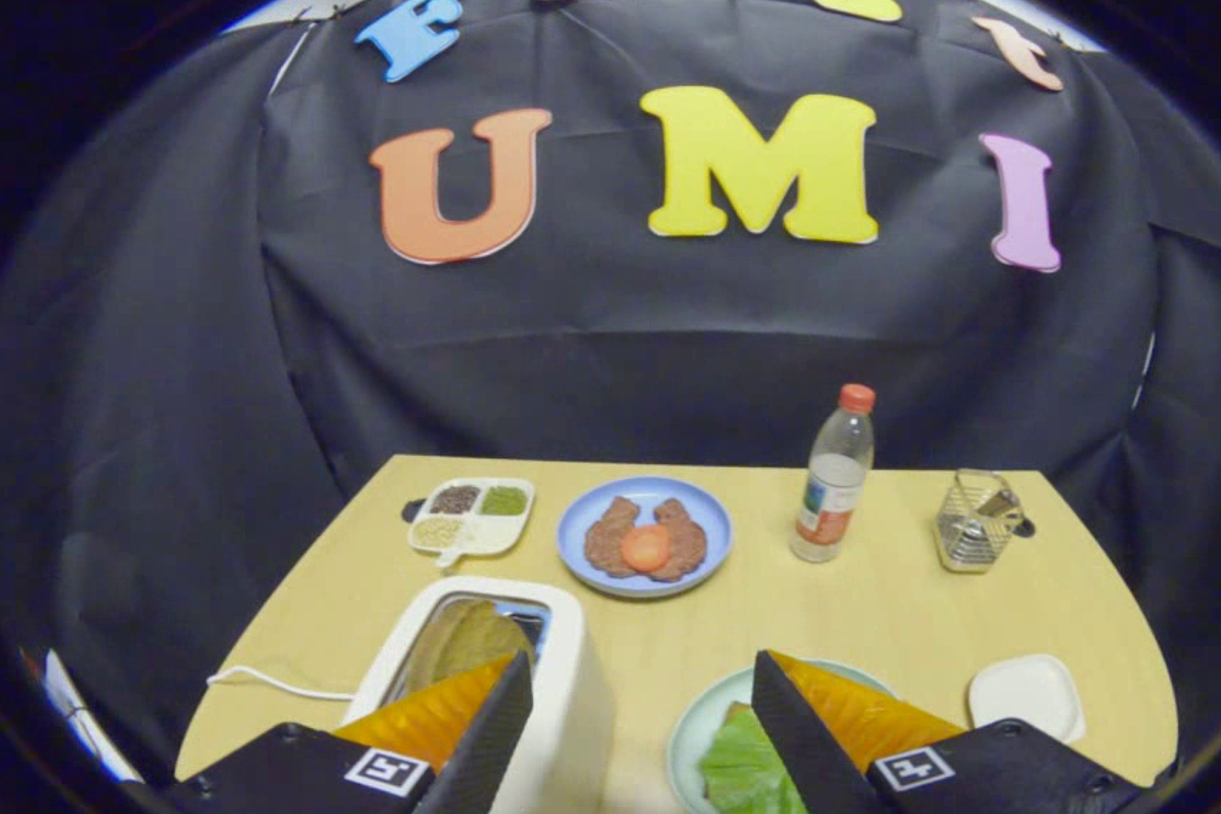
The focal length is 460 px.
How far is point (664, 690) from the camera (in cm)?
37.0
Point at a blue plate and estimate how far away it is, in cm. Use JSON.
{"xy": [644, 489], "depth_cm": 62.2}
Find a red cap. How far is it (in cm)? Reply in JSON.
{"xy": [854, 396], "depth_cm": 40.0}
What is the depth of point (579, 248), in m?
0.638
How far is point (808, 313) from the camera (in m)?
0.672
